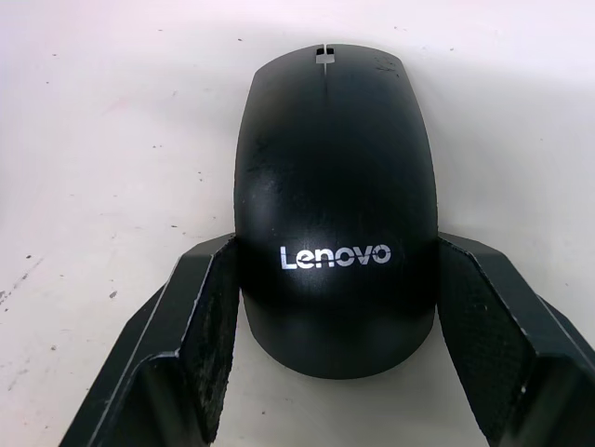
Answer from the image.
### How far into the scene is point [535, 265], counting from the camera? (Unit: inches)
About 4.0 inches.

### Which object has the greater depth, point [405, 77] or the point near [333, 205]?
Probably point [405, 77].

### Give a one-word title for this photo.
Mouse

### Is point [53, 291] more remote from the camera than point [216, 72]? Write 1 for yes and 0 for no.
0

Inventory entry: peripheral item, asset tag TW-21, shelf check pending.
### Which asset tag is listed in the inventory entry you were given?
Asset tag TW-21

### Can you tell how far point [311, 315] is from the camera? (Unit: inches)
3.4 inches from the camera.

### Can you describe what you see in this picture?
A black Lenovo computer mouse sits between two dark gripper fingers above a white surface with small dark specks and scuffs.

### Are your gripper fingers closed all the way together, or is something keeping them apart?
They are apart, with a black object between them.

